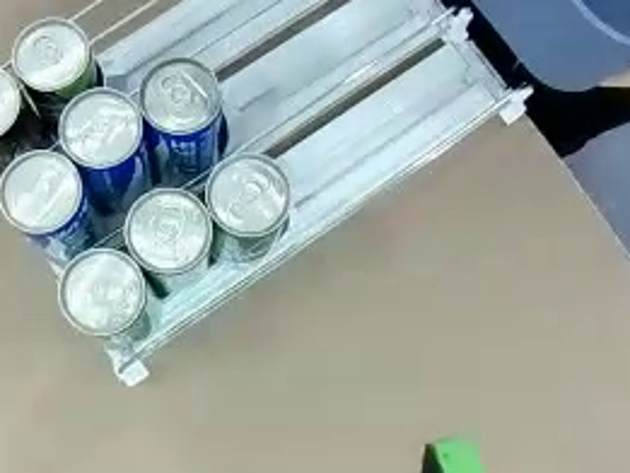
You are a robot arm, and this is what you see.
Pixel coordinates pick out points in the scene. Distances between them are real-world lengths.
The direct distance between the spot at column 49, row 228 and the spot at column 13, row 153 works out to 4 in.
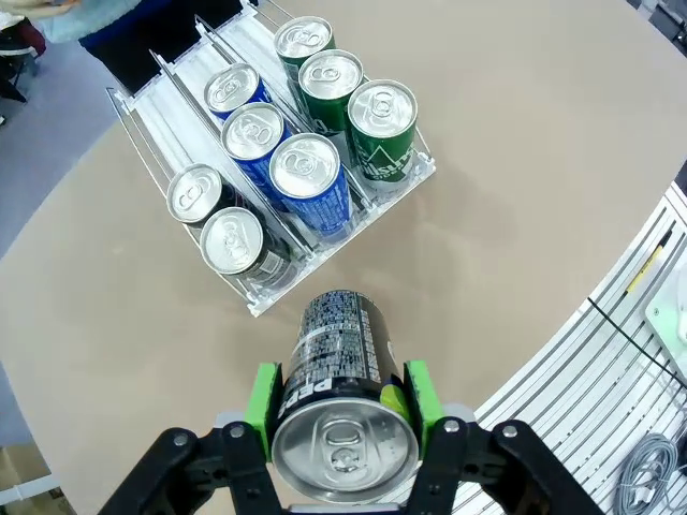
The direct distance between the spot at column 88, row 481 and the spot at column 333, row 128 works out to 22 in.
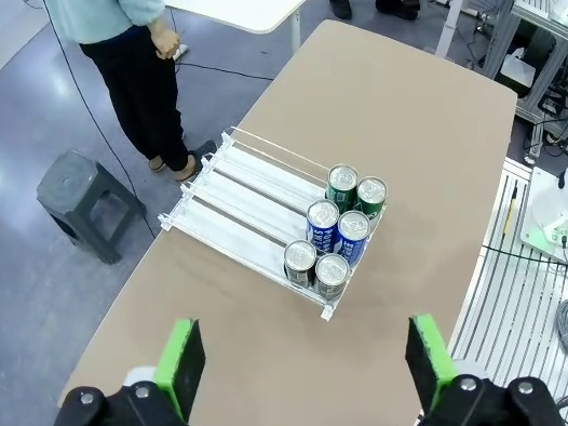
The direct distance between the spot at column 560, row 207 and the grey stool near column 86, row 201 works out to 62 in.
